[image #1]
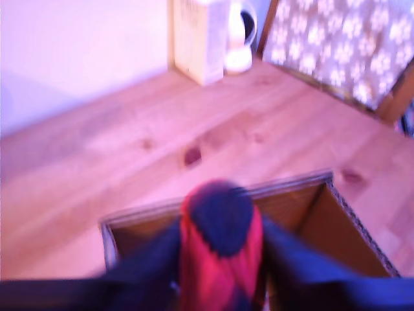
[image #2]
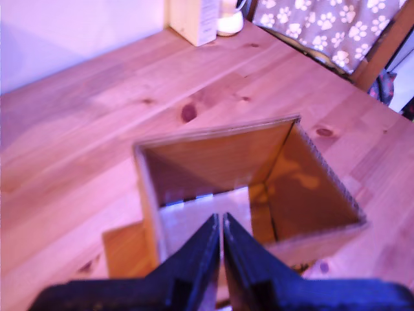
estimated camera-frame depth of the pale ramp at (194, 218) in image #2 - 323 mm.
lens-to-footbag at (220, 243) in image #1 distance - 96 mm.
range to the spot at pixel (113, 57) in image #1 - 490 mm.
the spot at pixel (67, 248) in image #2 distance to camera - 341 mm.
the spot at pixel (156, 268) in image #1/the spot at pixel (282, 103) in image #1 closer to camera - The spot at pixel (156, 268) in image #1.
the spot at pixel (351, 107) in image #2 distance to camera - 538 mm.
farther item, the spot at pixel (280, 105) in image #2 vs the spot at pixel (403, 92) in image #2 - The spot at pixel (403, 92) in image #2.
